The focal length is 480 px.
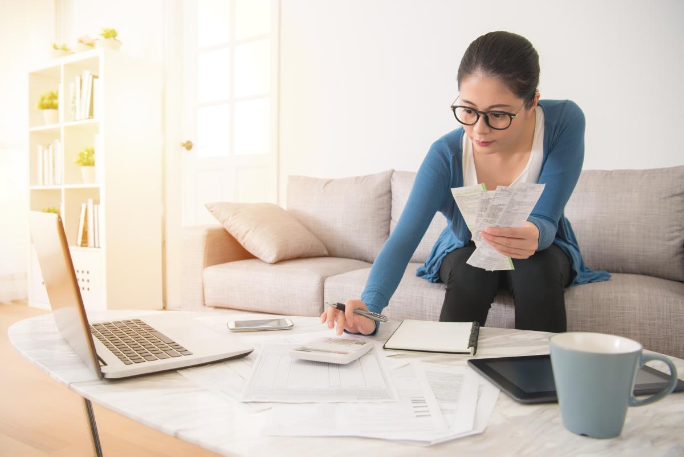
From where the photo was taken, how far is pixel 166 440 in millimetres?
1311

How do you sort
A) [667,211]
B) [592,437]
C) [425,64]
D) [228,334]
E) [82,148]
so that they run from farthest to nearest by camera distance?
[82,148]
[425,64]
[667,211]
[228,334]
[592,437]

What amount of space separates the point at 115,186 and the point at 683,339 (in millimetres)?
2853

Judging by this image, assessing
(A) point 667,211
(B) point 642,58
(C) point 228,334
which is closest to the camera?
(C) point 228,334

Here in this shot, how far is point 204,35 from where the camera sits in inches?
128

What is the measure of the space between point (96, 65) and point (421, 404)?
10.7 feet

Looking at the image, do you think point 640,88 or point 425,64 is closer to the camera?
point 640,88

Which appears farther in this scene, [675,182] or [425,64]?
[425,64]

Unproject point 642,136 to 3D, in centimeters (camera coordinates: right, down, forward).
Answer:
(126, -39, 202)

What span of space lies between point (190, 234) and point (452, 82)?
1.48 meters

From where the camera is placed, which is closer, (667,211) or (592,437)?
(592,437)

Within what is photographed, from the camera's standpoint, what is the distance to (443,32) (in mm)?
2432

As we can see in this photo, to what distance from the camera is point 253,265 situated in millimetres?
2078

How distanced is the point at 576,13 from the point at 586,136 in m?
0.54

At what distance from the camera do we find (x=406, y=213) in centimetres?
122

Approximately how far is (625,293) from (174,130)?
113 inches

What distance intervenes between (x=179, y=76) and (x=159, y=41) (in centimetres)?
27

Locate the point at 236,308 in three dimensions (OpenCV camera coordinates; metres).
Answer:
(-0.45, 0.34, 2.06)

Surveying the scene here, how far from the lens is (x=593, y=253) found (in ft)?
5.80

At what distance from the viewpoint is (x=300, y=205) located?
2449 millimetres

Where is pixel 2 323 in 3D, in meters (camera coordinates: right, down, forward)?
(-1.94, 0.54, 2.74)

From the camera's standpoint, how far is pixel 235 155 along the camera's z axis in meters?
3.13

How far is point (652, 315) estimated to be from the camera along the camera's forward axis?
134 cm
